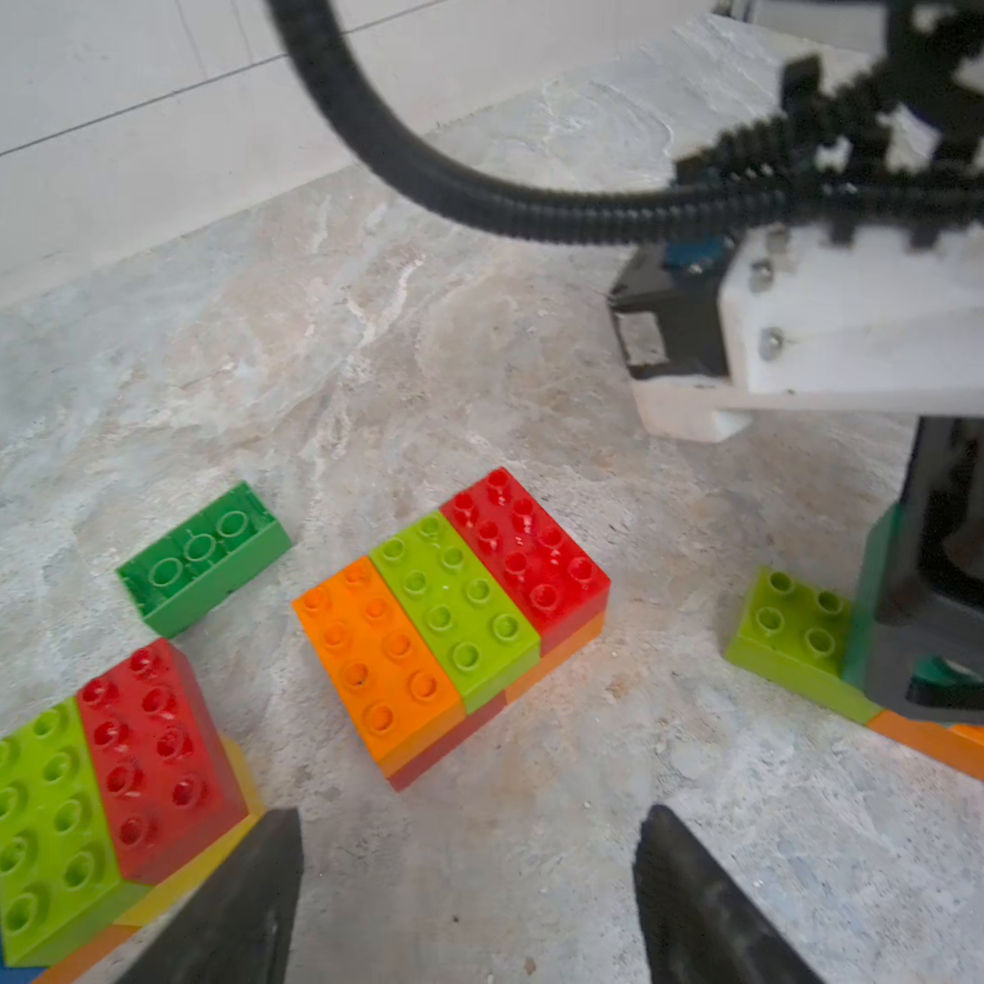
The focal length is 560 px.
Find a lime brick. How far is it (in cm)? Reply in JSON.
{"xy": [67, 891], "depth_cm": 15.3}
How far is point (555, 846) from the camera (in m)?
0.18
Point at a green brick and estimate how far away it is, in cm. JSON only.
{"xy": [477, 631], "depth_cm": 18.3}
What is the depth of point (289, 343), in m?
0.34
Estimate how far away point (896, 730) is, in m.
0.18
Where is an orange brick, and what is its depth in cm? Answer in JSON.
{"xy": [400, 697], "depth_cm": 17.3}
